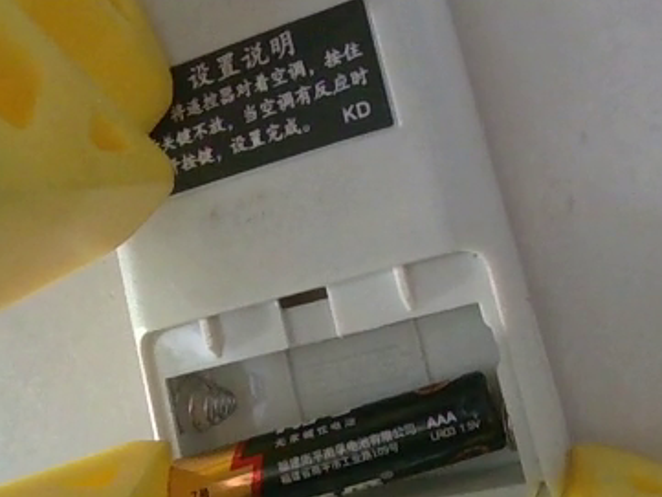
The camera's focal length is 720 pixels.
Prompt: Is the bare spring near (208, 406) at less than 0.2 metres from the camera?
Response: Yes

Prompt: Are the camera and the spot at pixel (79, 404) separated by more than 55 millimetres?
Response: Yes

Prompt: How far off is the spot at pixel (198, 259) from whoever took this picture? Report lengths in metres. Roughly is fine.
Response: 0.10 metres

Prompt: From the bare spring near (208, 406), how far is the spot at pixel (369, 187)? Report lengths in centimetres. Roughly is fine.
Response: 4 centimetres

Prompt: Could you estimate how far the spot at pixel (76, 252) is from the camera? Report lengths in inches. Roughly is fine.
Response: 3 inches

